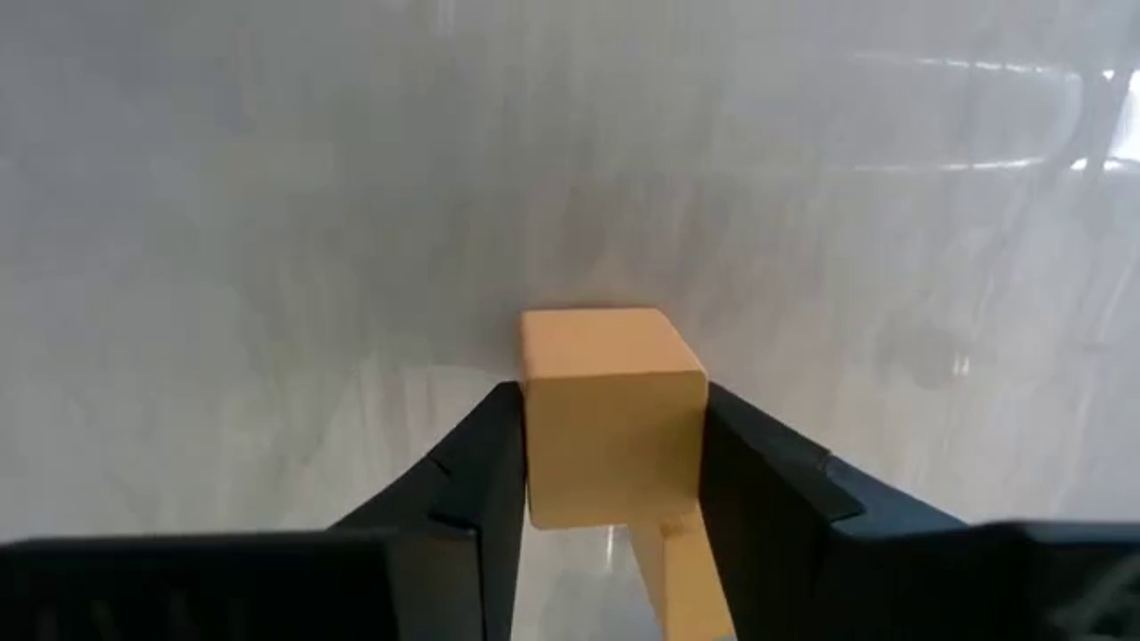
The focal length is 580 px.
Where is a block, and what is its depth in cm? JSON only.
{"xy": [615, 383], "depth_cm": 9.6}
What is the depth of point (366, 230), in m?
0.113
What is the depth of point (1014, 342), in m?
0.139
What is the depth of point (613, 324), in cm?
11.5
